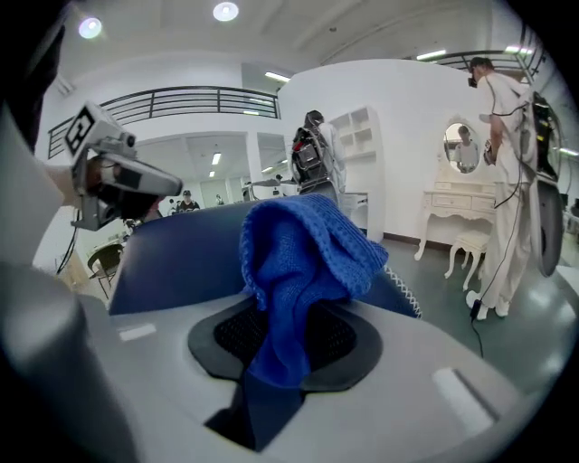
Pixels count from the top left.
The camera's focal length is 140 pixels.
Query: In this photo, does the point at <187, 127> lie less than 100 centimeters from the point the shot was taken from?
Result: no
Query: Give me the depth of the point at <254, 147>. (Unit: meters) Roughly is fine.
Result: roughly 2.69 meters
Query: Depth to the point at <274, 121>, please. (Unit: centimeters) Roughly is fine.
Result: roughly 279 centimeters
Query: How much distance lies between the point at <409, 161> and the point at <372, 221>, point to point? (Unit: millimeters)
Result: roughly 884 millimeters
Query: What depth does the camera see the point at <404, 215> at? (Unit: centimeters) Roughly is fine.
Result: roughly 145 centimeters
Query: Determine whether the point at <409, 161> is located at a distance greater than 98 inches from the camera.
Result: no
